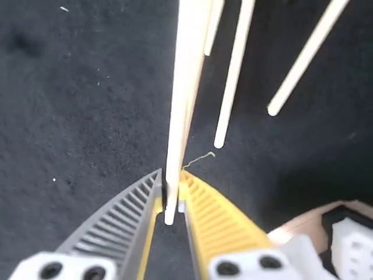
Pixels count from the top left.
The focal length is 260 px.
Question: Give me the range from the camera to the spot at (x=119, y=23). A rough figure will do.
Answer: 154 mm

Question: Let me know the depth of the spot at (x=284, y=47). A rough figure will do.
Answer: 140 mm

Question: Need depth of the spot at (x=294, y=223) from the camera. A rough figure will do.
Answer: 164 mm

